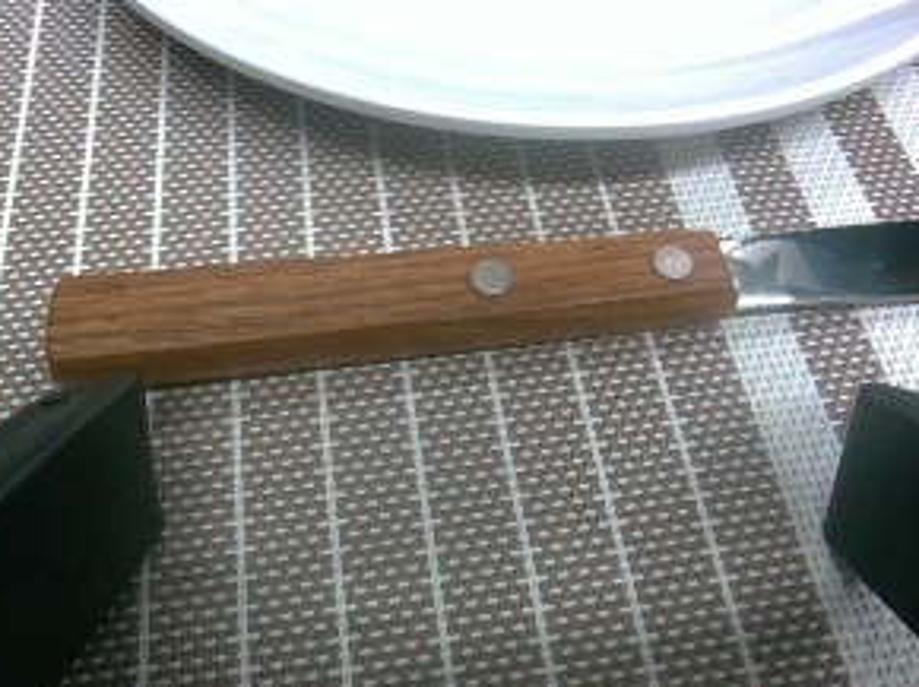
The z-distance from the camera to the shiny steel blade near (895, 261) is 4.4in.
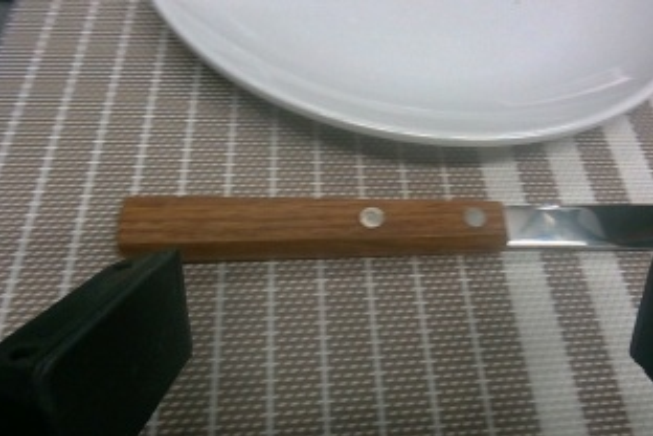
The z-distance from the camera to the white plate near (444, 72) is 6.1in.
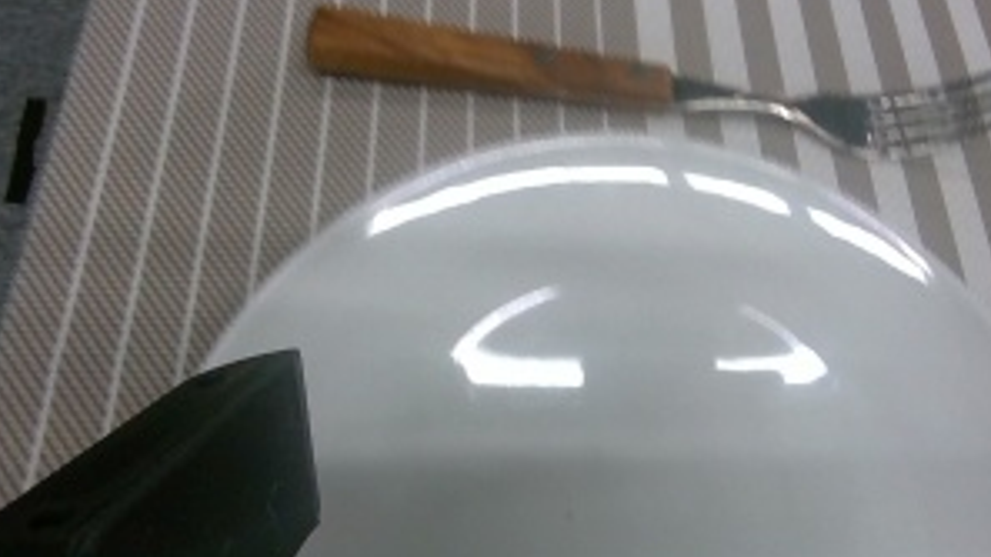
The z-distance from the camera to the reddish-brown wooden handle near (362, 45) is 7.4in.
